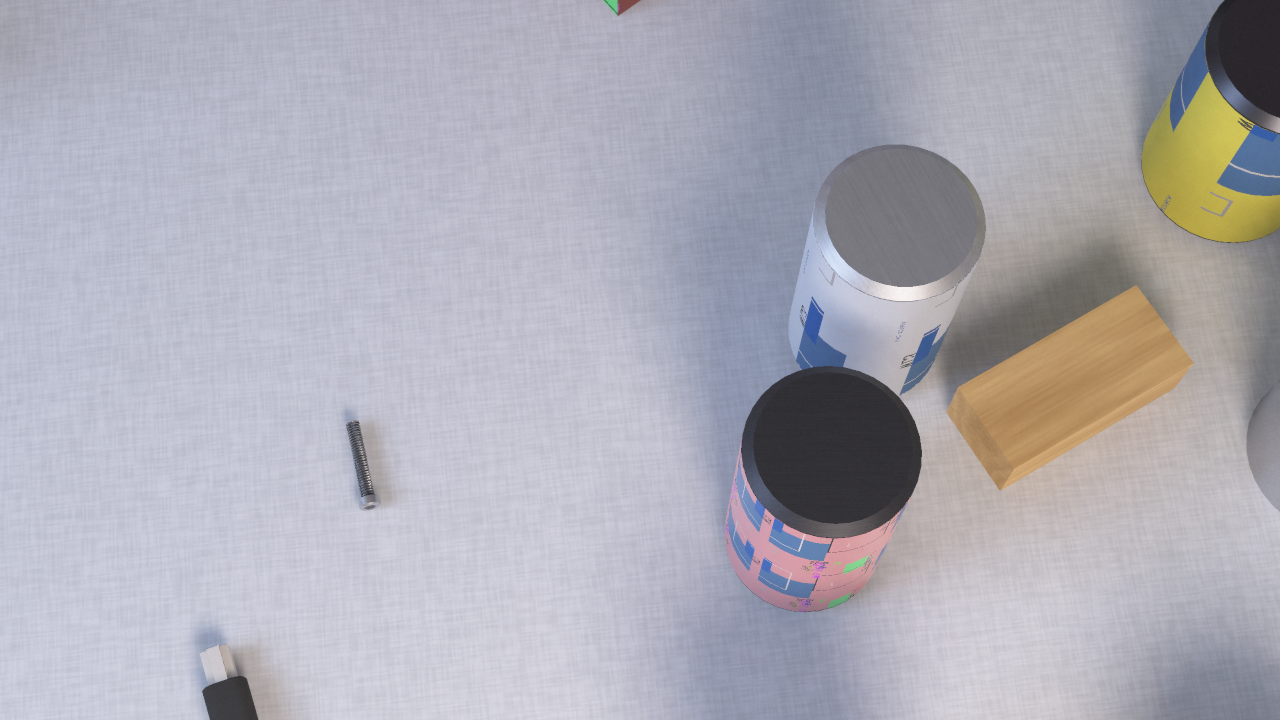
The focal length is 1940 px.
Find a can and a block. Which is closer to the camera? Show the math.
Can: pixel (885, 264), depth ≈ 73.2 cm
Block: pixel (1068, 387), depth ≈ 81.2 cm
Comparison: 73.2 < 81.2
Closer to the camera: can
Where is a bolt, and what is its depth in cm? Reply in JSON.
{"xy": [362, 468], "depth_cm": 82.1}
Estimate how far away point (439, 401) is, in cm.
84.0
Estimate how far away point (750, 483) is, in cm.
70.5
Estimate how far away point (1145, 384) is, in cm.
81.3
